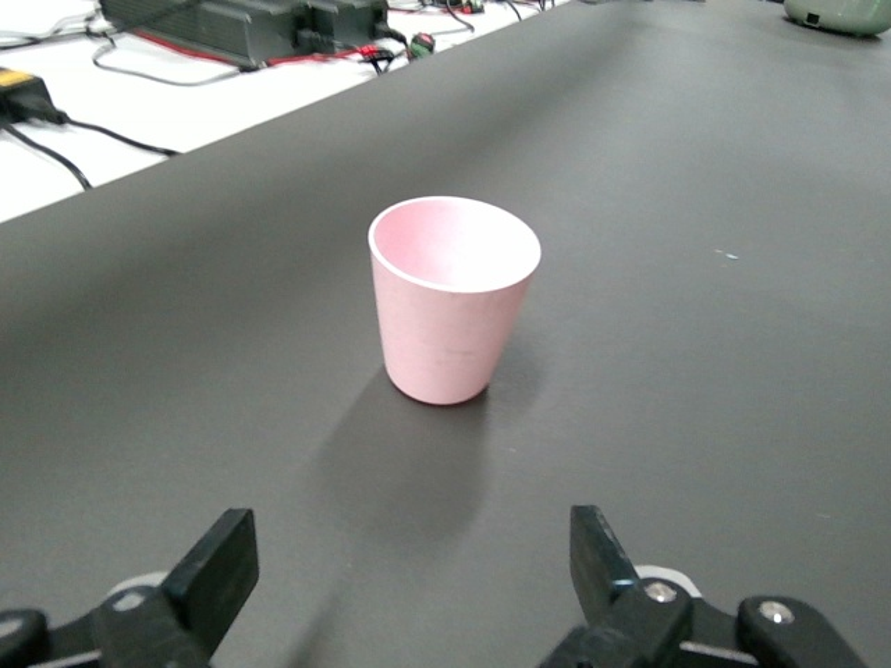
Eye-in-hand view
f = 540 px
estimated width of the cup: 6.6 centimeters
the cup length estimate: 10.0 centimeters
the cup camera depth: 27.6 centimeters
